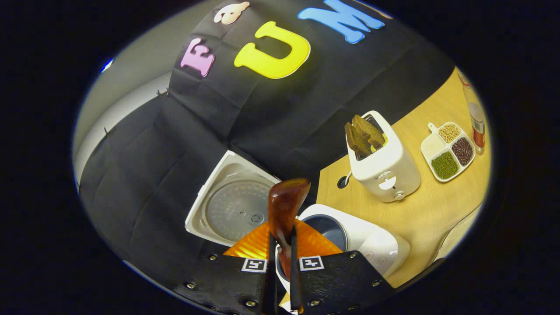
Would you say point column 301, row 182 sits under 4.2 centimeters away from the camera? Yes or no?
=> no
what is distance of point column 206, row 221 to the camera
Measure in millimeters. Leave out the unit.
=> 244
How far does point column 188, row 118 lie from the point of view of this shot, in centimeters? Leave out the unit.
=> 68.6
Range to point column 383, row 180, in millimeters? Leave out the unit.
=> 224
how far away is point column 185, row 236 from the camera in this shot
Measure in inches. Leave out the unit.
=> 22.1
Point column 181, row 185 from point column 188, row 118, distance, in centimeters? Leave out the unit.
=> 45.1
